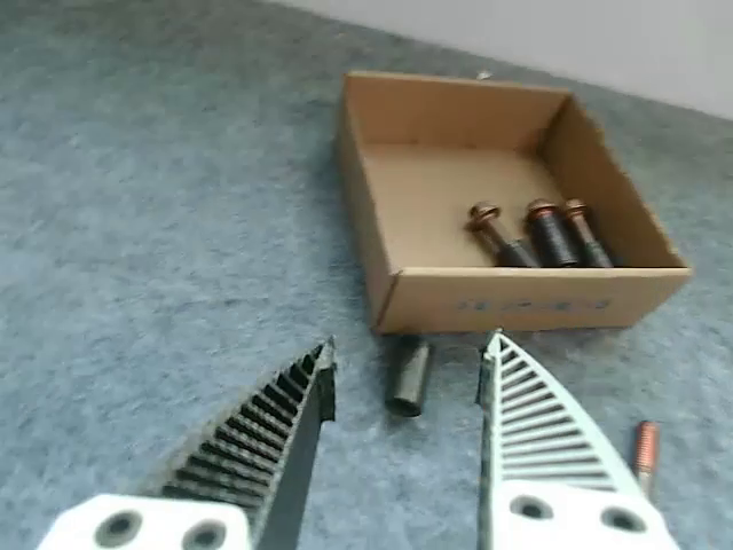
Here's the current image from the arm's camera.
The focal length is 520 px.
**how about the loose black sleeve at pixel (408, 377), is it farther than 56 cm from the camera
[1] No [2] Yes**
[1] No

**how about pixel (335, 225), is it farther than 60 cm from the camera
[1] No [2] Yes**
[1] No

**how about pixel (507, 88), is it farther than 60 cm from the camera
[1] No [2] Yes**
[1] No

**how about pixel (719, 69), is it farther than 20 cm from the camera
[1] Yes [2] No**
[1] Yes

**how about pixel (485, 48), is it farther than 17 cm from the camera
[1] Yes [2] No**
[1] Yes

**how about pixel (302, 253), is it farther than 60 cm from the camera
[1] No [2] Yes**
[1] No

